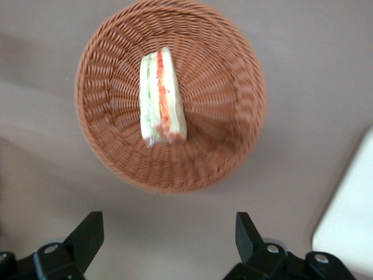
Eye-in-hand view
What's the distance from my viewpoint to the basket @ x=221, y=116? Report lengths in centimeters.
I'd say 38 cm.
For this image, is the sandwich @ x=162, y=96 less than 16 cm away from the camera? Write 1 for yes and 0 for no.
0
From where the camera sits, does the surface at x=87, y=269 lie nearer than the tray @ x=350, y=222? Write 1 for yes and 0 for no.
0
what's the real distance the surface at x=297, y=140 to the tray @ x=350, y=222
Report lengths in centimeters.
They're about 19 cm apart.
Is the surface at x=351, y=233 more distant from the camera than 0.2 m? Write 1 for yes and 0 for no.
1
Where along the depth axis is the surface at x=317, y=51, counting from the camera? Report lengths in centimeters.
Somewhere near 35 cm.
